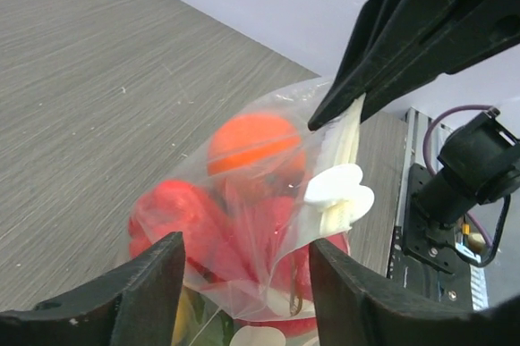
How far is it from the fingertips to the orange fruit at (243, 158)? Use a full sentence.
Measured at the fingertips, my distance to the orange fruit at (243, 158) is 0.064 meters.
